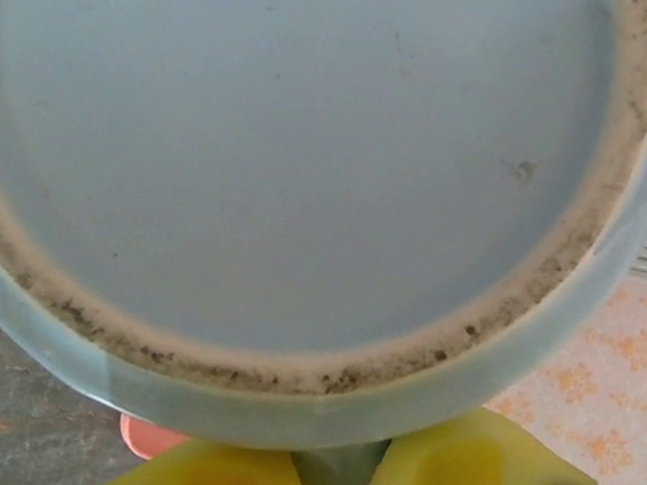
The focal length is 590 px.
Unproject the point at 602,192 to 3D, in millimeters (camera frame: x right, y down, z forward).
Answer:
(32, -6, 66)

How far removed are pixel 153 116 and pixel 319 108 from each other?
20 millimetres

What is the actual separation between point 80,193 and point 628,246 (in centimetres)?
6.5

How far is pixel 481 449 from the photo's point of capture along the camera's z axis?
7.2cm

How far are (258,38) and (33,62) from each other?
0.093 feet

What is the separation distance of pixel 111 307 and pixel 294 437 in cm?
2.6

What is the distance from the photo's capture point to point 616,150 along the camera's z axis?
6.7 centimetres

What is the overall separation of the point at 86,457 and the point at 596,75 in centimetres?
38.6

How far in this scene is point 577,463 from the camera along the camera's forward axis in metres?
0.757

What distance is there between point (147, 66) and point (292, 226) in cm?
2.7

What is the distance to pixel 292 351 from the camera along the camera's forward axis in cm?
6.7

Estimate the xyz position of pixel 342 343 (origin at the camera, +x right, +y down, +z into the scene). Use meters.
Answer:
(0.002, 0.011, 0.067)

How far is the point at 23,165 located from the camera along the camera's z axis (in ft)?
0.235

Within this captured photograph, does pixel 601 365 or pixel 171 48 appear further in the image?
pixel 601 365

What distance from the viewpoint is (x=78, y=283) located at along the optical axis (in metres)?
0.070

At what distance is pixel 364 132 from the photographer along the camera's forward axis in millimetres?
70

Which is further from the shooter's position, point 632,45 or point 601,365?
point 601,365

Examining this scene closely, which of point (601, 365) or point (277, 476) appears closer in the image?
point (277, 476)

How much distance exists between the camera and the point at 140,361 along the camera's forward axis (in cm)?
6.7

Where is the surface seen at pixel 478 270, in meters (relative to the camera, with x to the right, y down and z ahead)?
(0.018, 0.003, 0.067)

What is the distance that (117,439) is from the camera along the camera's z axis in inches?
15.36
